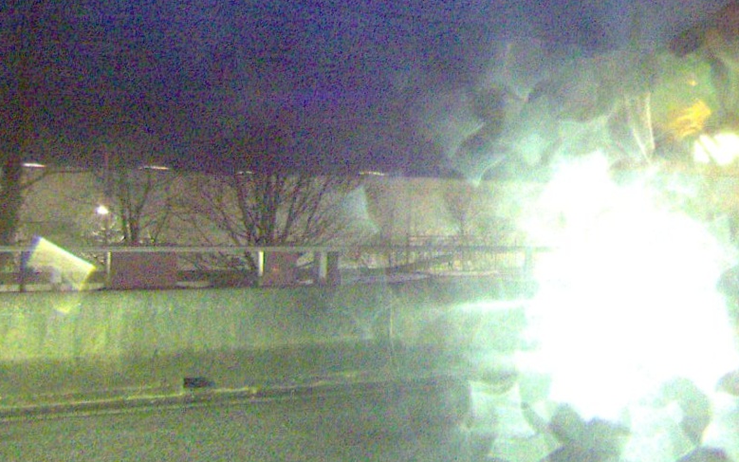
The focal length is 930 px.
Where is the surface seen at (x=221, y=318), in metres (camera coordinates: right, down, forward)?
(-1.22, 0.70, 8.08)

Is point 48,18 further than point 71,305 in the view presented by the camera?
Yes

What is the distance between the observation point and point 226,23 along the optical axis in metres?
31.7

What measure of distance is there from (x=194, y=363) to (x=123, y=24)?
1094 inches

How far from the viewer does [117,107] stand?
92.8ft

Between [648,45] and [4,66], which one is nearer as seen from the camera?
[648,45]

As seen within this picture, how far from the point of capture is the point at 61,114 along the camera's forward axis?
2857cm

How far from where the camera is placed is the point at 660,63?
26.3m

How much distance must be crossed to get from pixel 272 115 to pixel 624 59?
12485 mm

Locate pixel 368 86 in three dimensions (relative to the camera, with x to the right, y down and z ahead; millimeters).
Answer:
(46, -4605, 31248)

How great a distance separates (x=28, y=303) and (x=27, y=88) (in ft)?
78.4

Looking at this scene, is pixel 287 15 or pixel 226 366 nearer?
pixel 226 366

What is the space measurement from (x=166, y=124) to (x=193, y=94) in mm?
4153

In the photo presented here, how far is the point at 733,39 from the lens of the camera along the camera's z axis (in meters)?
26.1

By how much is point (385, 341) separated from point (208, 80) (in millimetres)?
22330

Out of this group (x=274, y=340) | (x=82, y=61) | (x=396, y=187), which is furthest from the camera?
(x=396, y=187)

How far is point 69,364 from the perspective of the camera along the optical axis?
7.69 m

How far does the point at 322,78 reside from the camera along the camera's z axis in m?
30.6

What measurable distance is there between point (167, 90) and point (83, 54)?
142 inches

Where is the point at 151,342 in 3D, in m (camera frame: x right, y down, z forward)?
(-1.74, 0.87, 7.87)

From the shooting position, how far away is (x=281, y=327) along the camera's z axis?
831cm

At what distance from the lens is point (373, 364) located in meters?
8.59

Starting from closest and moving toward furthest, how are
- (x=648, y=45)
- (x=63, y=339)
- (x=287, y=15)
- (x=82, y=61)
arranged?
(x=63, y=339)
(x=648, y=45)
(x=287, y=15)
(x=82, y=61)
